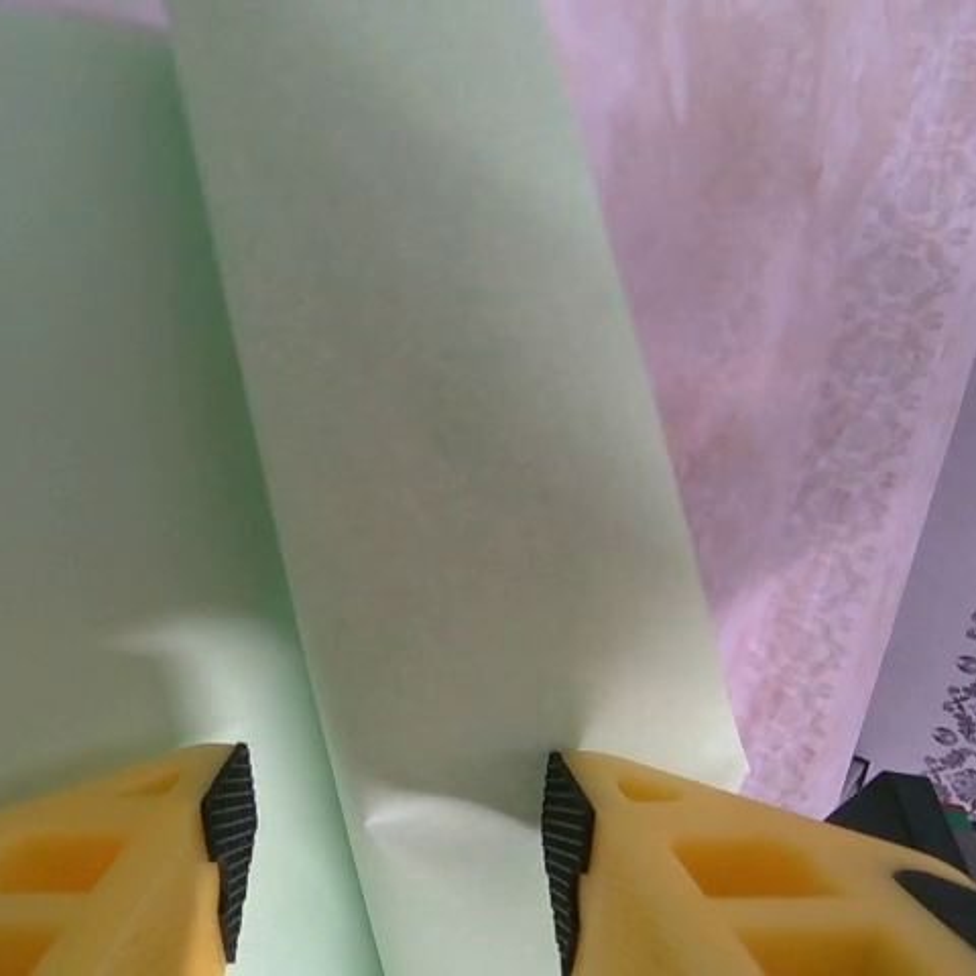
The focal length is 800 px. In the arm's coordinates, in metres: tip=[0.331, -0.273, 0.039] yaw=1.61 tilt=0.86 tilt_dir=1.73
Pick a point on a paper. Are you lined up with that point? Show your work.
Paper: at (491, 564)
Going straight down, the gripper lands at: (400, 786)
Offset right in the picture ≈ 0.012 m
Offset up in the picture ≈ 0.027 m
Picture right, in the arm's axes = (cos(yaw), sin(yaw)) = (cos(1.61), sin(1.61)) = (-0.039, 0.999)
Picture up, in the arm's axes = (-sin(yaw), cos(yaw)) = (-0.999, -0.039)
Move = offset right × picture right + offset up × picture up = 0.012 × (-0.039, 0.999) + 0.027 × (-0.999, -0.039) = (-0.027, 0.011) m
Goal = tip + move = (0.331, -0.273) + (-0.027, 0.011) = (0.304, -0.262) m
Length of the move = √((-0.027)² + 0.011²) = 0.029 m
Lined up (within 0.02 m)? 0.029 ≥ 0.02, so no
